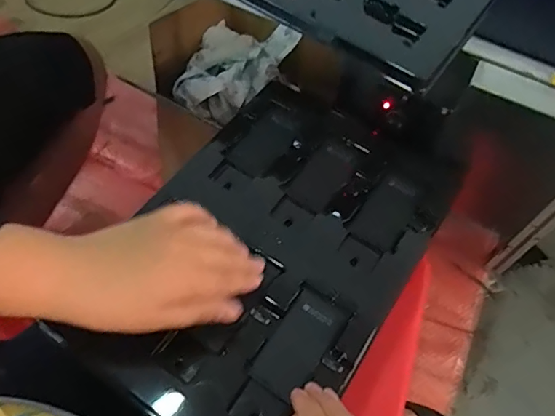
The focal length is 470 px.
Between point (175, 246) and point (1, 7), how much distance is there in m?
1.653

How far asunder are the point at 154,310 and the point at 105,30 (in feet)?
5.034

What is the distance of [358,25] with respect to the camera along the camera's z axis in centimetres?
47.1

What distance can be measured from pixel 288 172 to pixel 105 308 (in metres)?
0.228

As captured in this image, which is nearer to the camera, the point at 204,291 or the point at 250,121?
the point at 204,291

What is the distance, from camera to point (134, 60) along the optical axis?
1650mm

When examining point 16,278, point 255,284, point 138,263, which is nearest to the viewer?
point 16,278

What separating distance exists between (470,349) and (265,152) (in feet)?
2.740

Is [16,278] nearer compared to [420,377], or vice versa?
[16,278]

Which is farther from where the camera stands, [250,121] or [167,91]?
[167,91]

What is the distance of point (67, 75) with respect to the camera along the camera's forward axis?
0.752 meters

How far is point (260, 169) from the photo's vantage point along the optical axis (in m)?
0.462

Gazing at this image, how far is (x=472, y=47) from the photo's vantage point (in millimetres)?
423

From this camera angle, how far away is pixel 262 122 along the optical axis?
49.5 cm

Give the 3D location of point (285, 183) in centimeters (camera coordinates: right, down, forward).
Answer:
(0.8, -2.3, 45.6)

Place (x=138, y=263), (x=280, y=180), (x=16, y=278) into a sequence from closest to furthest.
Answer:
(x=16, y=278) < (x=138, y=263) < (x=280, y=180)

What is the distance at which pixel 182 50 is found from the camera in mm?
975

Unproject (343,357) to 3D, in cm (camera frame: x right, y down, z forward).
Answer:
(5.3, 11.9, 37.2)

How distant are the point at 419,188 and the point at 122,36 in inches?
57.59

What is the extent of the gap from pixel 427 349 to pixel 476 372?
11.9cm

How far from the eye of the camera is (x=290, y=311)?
38.6 cm

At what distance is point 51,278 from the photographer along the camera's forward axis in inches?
10.91

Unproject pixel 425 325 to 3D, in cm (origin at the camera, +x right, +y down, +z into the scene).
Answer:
(33.4, 26.4, 105.3)
